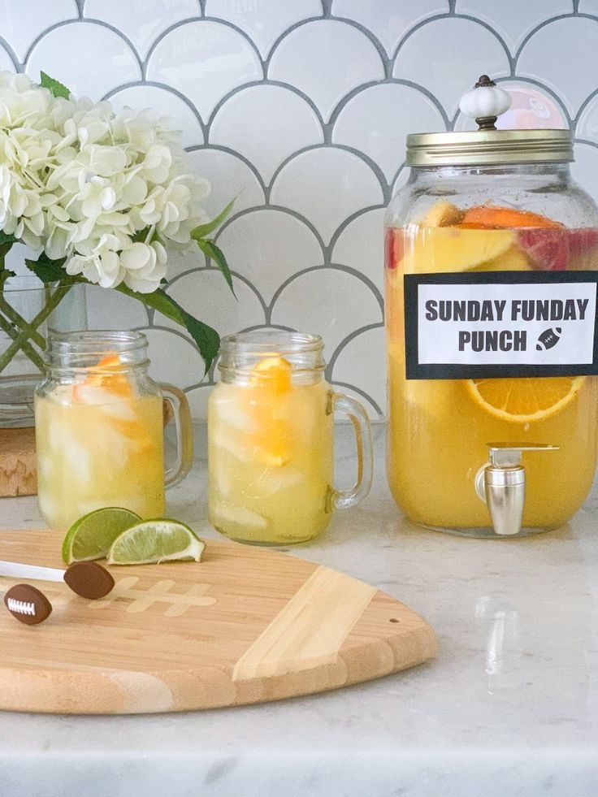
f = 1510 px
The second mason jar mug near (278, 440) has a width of 107 millimetres.
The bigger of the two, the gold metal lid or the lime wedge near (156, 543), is the gold metal lid.
